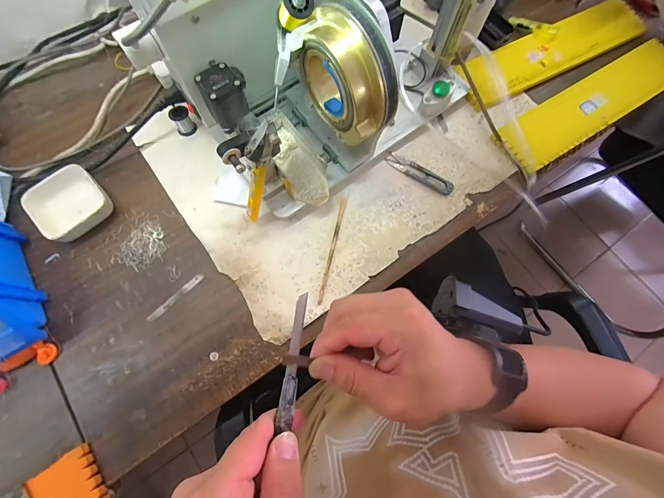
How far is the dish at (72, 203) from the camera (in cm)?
40.7
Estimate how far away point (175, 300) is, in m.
0.39
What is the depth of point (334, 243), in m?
0.41
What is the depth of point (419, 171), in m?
0.44
